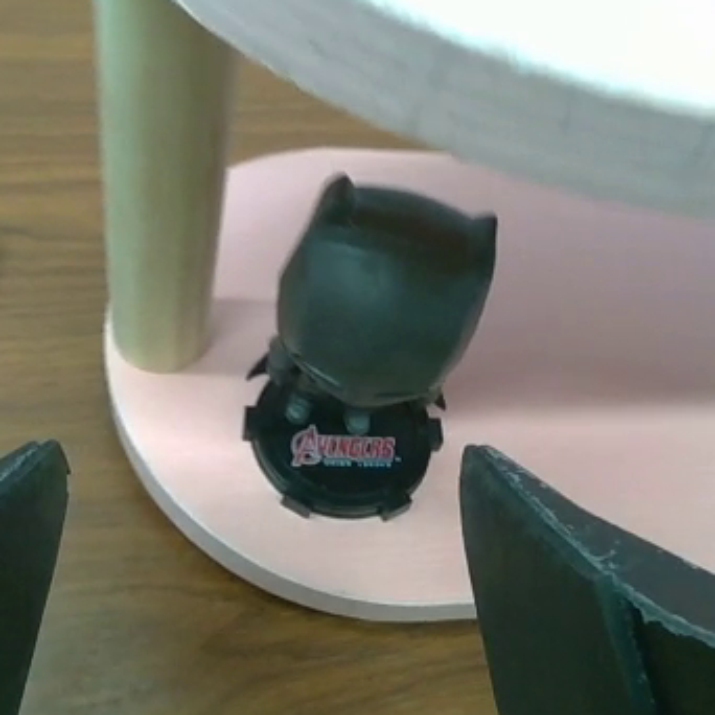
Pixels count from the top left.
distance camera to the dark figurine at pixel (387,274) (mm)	162
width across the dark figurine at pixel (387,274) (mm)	37
